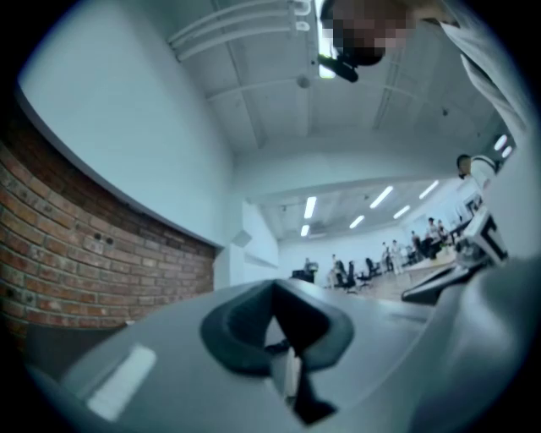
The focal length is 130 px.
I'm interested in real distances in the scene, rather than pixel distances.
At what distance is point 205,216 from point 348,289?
4432 millimetres

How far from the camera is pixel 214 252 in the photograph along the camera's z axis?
1360 millimetres

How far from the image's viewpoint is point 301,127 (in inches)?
77.51

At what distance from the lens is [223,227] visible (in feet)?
4.68

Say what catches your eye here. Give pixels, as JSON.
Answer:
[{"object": "bright fixture", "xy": [324, 70]}]

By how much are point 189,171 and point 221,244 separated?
79.5 centimetres

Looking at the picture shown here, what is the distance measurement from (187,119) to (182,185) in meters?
0.69

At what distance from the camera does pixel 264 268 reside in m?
3.46

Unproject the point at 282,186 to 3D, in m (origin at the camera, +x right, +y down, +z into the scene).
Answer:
(0.141, -0.424, 1.736)

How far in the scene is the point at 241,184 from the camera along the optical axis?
1.87 m

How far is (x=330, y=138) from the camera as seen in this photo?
6.735 feet

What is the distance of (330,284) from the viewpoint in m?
4.79

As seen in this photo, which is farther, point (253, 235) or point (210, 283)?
point (253, 235)

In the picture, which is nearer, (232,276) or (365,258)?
(232,276)

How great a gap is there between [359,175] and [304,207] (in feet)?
8.22

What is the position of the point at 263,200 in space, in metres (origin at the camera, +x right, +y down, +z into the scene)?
(-0.138, -0.251, 1.868)

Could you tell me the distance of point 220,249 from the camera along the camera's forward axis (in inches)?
54.42
